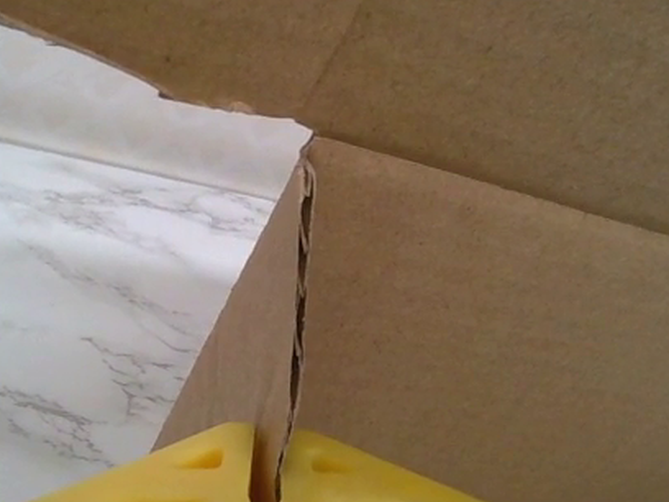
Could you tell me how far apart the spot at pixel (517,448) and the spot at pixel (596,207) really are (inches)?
3.2 inches
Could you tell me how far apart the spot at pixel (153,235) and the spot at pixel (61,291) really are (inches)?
3.5 inches
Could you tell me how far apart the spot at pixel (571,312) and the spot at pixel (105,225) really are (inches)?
12.9 inches
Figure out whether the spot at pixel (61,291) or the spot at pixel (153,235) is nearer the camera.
The spot at pixel (61,291)
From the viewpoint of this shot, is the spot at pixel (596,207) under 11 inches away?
Yes
